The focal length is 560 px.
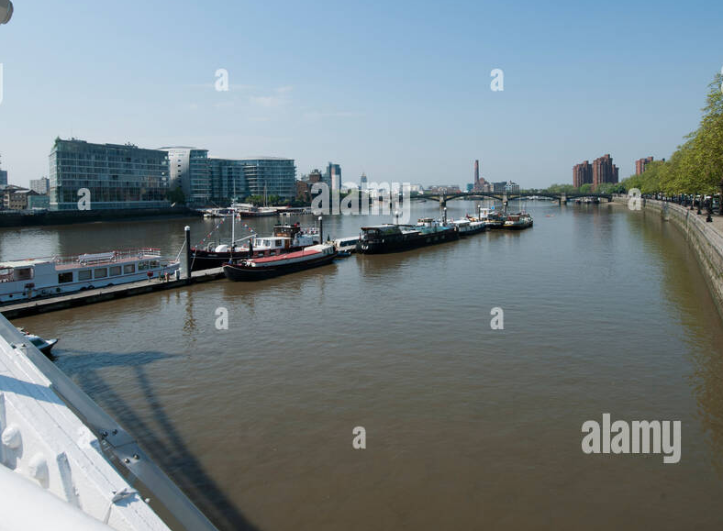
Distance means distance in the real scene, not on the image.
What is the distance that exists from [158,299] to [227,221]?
57356mm

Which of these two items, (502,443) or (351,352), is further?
(351,352)

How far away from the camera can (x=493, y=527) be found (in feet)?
24.5

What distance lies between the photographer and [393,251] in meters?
39.0

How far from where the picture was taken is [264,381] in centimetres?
1284

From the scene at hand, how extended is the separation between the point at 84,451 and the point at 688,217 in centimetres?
5525

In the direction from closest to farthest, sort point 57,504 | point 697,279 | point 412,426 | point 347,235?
1. point 57,504
2. point 412,426
3. point 697,279
4. point 347,235

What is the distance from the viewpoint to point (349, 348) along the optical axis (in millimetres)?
15398

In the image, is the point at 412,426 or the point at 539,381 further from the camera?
the point at 539,381

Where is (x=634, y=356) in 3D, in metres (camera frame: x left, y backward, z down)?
(-6.86, -14.25, 2.27)

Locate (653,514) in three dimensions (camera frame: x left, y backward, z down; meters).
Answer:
(-3.91, -7.68, 3.33)

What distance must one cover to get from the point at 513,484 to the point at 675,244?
128 feet

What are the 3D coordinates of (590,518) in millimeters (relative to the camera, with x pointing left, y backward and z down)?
(-3035, -7602, 3350)

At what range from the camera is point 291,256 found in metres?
30.3

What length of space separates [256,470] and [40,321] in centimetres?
1382

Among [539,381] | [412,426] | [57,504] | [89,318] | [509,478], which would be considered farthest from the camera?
[89,318]

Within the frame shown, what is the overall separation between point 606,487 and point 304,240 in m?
29.2

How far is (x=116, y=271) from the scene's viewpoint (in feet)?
80.0

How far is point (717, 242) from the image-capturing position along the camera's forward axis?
86.5 ft

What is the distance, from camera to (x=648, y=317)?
18.4 meters

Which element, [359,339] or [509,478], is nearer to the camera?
[509,478]

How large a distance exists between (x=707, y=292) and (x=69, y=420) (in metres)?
25.5

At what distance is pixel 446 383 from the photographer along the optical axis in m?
12.5
